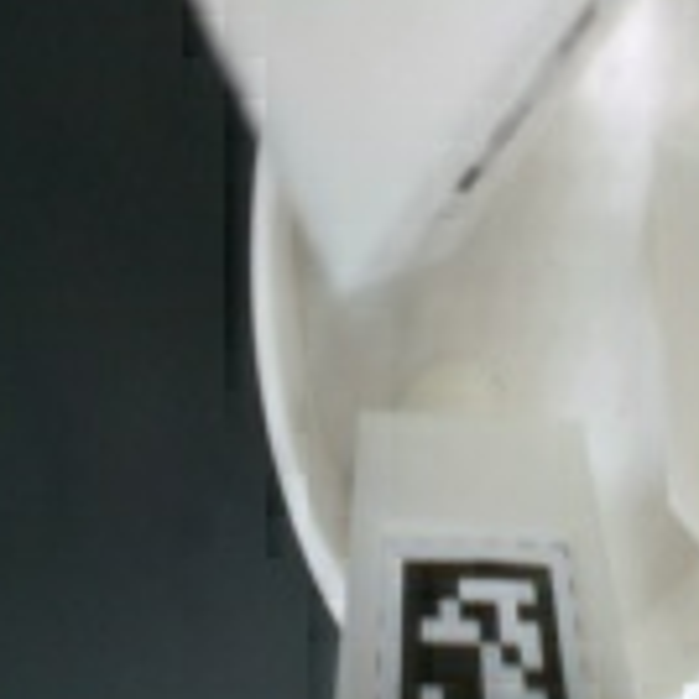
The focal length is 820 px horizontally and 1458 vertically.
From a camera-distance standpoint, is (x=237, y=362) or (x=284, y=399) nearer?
(x=284, y=399)

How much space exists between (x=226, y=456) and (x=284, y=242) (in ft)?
0.14

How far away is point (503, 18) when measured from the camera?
6.6cm

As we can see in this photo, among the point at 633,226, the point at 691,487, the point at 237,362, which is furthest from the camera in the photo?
the point at 237,362

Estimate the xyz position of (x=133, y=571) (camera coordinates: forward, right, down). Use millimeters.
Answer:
(179, -45, 26)

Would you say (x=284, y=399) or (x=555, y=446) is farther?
(x=284, y=399)

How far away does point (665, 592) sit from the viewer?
0.498 ft

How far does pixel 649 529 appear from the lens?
15.5 centimetres

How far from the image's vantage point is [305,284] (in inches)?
5.92

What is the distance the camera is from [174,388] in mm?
172

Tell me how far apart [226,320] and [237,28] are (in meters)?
0.10

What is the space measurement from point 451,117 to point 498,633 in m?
0.03

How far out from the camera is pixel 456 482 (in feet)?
0.31

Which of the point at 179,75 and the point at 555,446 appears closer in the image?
the point at 555,446

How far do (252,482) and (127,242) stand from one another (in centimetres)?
3.6

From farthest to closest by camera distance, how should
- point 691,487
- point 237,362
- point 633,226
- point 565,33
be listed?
point 237,362 > point 633,226 > point 691,487 > point 565,33

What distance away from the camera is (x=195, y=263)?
167 mm

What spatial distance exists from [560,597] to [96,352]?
0.375 feet

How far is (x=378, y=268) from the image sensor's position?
0.07m

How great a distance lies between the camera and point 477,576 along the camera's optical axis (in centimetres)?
8.7

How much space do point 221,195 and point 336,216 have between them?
99 mm

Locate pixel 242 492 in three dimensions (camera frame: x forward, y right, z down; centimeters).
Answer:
(17.4, -2.2, 1.7)

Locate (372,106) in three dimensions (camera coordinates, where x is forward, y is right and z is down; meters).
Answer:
(0.068, 0.002, -0.011)
